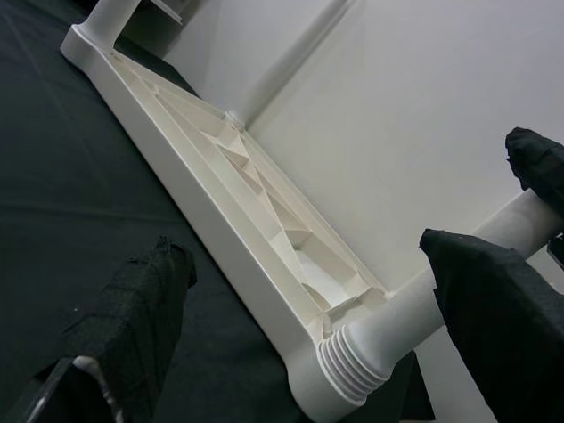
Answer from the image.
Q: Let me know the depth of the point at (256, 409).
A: Roughly 229 millimetres
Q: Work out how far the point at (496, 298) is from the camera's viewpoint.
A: Roughly 73 millimetres
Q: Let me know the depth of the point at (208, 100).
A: Roughly 787 millimetres
